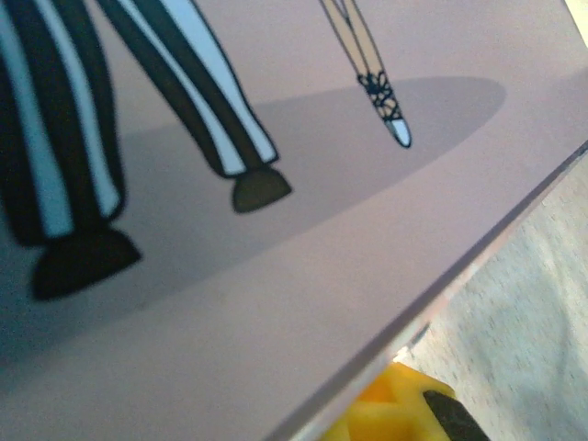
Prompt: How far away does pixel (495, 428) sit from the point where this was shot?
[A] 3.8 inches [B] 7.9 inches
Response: [B] 7.9 inches

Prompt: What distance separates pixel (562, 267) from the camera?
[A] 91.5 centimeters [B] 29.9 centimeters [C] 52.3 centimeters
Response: [B] 29.9 centimeters

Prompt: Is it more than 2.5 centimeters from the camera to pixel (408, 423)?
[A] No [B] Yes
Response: [B] Yes

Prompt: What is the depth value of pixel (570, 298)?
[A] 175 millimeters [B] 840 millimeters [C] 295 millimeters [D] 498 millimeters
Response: [C] 295 millimeters

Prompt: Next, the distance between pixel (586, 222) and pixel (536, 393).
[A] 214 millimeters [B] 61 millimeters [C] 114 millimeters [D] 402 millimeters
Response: [A] 214 millimeters

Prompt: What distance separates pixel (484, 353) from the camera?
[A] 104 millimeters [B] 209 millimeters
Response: [B] 209 millimeters

